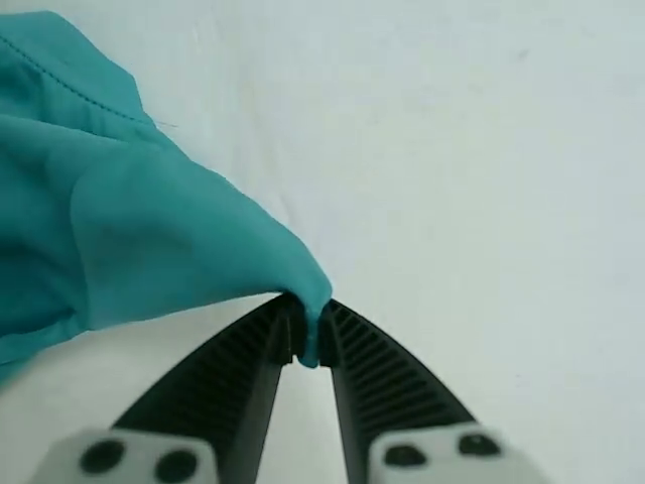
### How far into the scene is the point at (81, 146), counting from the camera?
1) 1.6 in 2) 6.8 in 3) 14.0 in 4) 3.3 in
2

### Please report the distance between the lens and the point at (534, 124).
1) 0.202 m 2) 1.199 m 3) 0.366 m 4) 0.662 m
1

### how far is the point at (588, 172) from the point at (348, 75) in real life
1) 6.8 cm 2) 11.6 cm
2

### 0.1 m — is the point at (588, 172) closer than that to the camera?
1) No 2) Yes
1

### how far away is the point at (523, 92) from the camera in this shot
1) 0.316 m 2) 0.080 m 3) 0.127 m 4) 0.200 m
4

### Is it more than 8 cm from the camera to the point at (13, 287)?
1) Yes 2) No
1

